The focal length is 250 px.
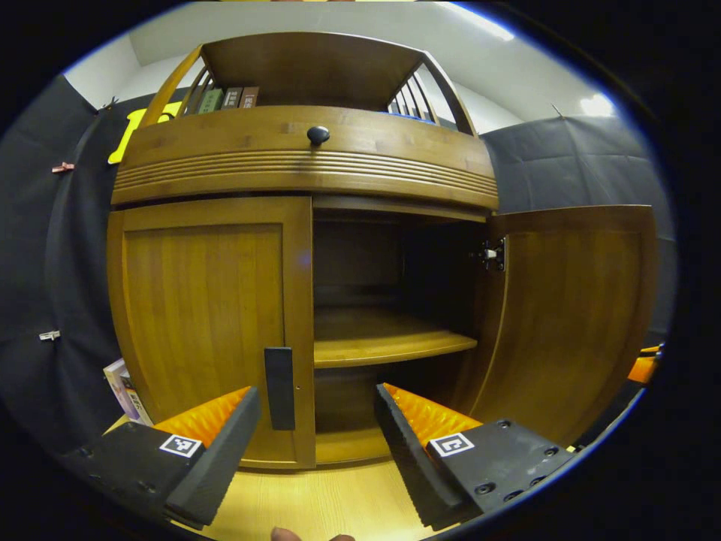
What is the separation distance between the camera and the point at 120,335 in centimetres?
19.4

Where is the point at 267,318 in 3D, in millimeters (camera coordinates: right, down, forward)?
(-109, 65, 265)

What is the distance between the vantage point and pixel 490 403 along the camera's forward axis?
0.934ft

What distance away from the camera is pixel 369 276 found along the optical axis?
0.69 metres

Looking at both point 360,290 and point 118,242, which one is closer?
point 118,242

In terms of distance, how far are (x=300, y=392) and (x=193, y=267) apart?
9.19 inches

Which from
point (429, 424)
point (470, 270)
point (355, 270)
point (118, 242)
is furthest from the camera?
point (355, 270)

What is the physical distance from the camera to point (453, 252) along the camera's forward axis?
42.2 cm

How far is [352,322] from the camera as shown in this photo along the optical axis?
478 millimetres

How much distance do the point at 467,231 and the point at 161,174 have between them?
0.46 m

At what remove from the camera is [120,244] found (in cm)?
19.2

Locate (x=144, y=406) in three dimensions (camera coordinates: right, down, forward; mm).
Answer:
(-335, 260, 206)

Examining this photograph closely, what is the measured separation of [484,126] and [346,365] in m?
1.68

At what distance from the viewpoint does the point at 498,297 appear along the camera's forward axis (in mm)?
307

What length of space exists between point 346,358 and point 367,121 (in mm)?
369

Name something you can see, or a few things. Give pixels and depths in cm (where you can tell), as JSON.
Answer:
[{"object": "pale wooden worktop", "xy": [317, 503]}, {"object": "brown wooden double-door shoe cabinet", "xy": [302, 173], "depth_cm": 25.5}, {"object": "small upright books", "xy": [125, 391]}]

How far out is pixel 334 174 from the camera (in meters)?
0.27

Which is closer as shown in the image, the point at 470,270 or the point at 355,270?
the point at 470,270
